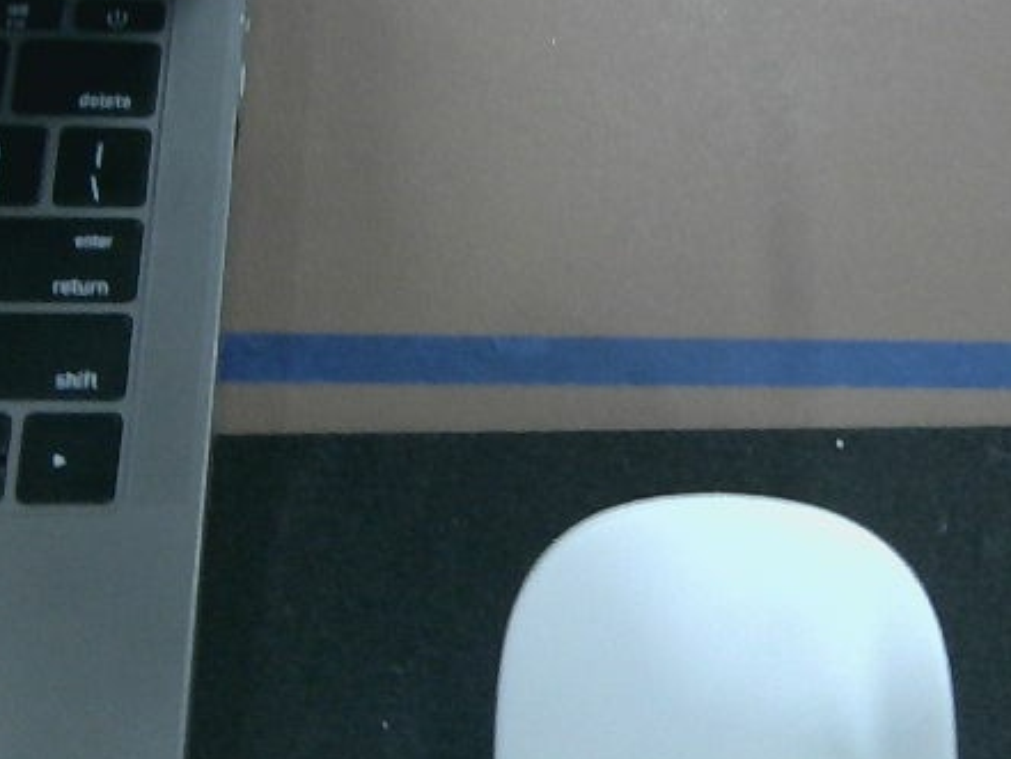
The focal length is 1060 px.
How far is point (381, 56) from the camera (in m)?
0.222
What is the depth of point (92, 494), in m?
0.189
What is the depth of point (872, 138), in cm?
22.8
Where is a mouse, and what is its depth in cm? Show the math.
Location: (727, 659)
Opposite edges: (503, 650), (945, 650)
Apparent size = 945 - 503 = 442 px
Physical size ~ 6.8 cm
Depth = focal length * physical size / apparent size = 1060 * 6.8 / 442 = 16.3 cm
